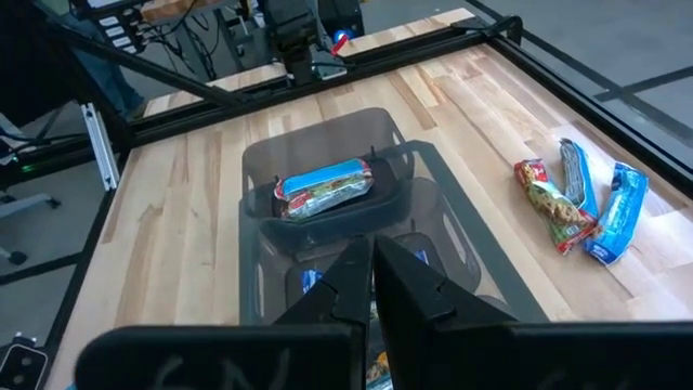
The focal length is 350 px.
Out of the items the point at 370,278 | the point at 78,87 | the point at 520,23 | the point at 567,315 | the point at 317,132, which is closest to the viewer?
the point at 370,278

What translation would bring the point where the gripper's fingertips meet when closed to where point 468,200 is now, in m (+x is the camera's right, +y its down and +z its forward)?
(0.140, -0.008, 0.323)

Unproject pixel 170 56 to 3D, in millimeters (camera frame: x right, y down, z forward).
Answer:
(-817, -636, 1647)

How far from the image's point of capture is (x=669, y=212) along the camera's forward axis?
14.50 inches

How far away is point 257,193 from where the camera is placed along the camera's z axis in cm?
47.3

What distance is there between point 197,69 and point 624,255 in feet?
5.665

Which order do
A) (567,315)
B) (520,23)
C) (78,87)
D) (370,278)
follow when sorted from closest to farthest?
(370,278), (567,315), (78,87), (520,23)

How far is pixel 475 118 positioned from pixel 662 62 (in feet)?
6.834

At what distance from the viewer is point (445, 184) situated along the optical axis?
1.501 ft

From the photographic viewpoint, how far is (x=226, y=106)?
2.195ft

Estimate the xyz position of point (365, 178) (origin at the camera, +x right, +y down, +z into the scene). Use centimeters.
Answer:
(2.7, -1.9, 46.9)

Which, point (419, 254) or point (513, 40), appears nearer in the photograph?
point (419, 254)

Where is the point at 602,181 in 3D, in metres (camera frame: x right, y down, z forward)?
(0.302, -0.013, 0.410)

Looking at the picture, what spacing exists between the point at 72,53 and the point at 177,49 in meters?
1.188

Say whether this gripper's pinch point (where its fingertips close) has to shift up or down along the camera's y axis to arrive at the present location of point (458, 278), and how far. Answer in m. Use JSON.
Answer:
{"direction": "down", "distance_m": 0.065}

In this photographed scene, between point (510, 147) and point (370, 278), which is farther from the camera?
point (510, 147)

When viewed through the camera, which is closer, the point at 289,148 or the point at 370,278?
the point at 370,278

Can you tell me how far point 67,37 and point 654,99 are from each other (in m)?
2.239

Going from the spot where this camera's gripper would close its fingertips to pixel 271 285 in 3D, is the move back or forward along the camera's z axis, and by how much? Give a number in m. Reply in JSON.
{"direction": "forward", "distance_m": 0.281}

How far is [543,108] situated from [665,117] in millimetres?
1598

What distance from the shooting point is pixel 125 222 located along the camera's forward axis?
532 millimetres

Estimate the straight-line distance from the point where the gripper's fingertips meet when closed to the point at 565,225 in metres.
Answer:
0.333

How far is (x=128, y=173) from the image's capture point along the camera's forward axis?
621mm

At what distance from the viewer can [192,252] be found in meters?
0.464

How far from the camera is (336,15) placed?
1876 millimetres

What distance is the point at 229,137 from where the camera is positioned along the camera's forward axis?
2.096ft

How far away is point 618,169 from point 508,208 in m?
0.129
